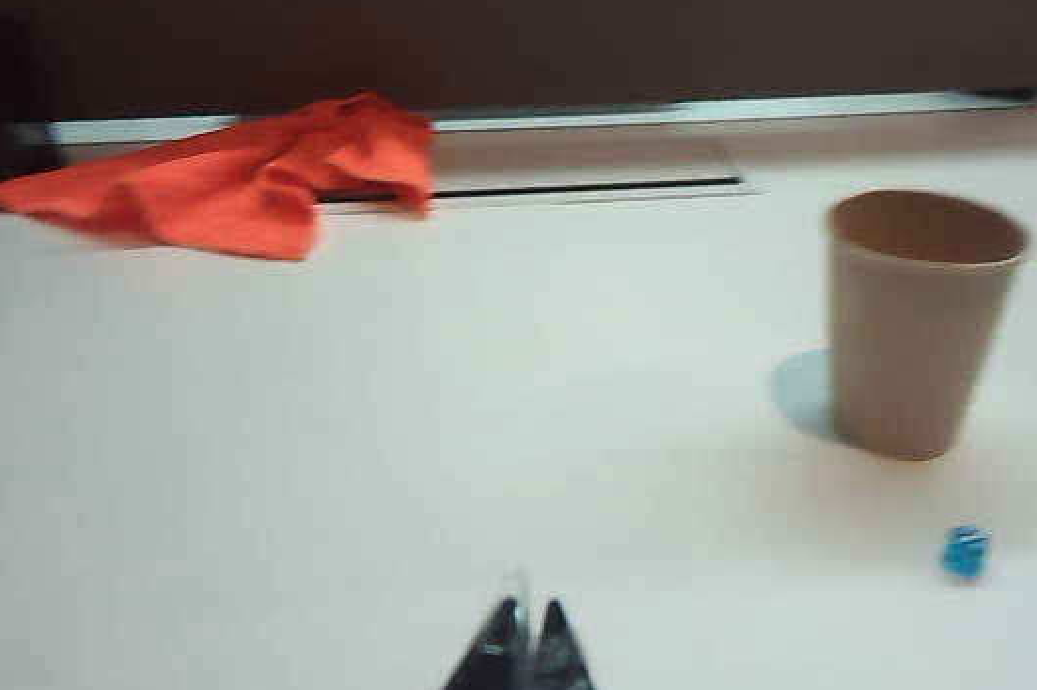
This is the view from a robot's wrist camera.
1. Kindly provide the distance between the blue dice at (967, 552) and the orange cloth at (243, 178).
47.8 cm
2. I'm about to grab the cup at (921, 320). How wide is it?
6.3 cm
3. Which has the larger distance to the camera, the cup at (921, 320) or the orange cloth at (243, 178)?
the orange cloth
